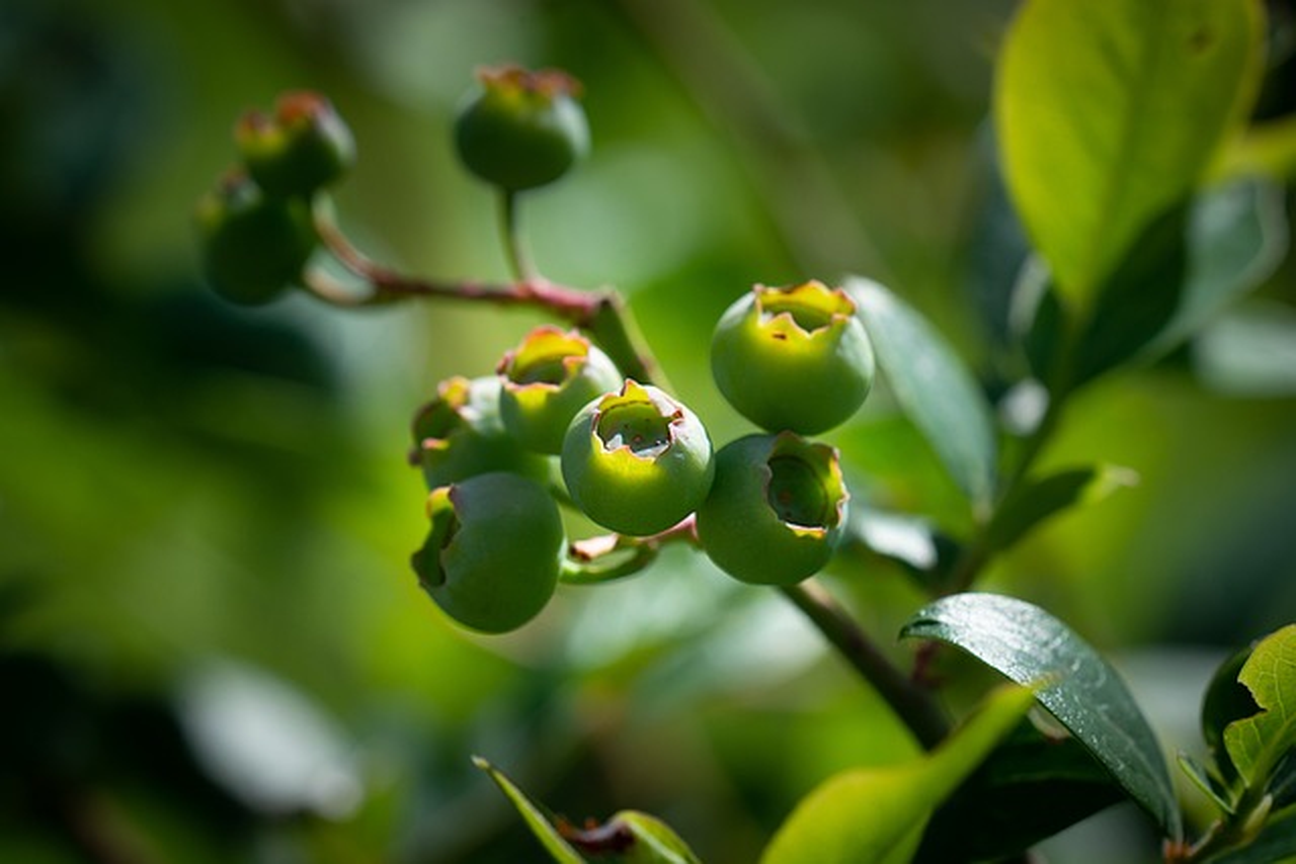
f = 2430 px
> Before I do anything, I need to know how wide the berry cluster near <563, 377> is.
3.0 centimeters
> The berry cluster near <563, 377> — real length?
4.5 centimeters
> Give the depth of the unripe blueberry near <792, 357> relative to the camera.
15.1 centimeters
> gripper aperture needed for the unripe blueberry near <792, 357>?
1.0 centimeters
